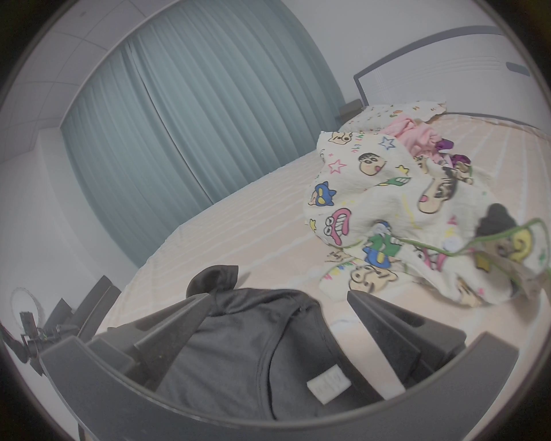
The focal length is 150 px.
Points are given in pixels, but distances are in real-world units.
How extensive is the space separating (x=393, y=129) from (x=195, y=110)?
5.028 feet

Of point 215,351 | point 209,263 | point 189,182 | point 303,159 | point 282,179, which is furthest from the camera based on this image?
point 189,182

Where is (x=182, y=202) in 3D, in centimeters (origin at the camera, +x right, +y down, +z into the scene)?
(-97.6, -19.5, 141.1)

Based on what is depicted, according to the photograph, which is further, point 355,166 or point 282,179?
point 282,179

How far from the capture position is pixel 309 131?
1311 mm

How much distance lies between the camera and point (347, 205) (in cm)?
17.9

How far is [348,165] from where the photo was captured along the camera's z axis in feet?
0.61

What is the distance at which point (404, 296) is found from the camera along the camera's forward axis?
104 millimetres

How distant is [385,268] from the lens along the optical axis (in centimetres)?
12.6

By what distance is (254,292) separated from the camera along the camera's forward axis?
18.4 cm

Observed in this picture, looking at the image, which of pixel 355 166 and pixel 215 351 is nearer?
pixel 215 351

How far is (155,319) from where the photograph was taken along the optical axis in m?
0.05

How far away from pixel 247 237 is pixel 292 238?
0.13m

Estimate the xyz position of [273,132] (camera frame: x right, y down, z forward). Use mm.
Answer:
(-22, -822, 1259)

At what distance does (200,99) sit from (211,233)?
1.33 metres

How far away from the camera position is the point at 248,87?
1.05 metres

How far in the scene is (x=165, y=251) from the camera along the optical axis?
68.8 cm

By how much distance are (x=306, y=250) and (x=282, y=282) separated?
0.205 feet

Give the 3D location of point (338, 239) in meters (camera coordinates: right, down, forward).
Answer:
(0.079, 0.024, 0.179)

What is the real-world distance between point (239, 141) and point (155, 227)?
139.9cm

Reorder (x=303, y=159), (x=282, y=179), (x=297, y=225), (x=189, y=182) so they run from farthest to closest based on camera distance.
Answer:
(x=189, y=182), (x=303, y=159), (x=282, y=179), (x=297, y=225)

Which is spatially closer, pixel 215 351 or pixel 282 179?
pixel 215 351

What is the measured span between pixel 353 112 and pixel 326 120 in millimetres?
285
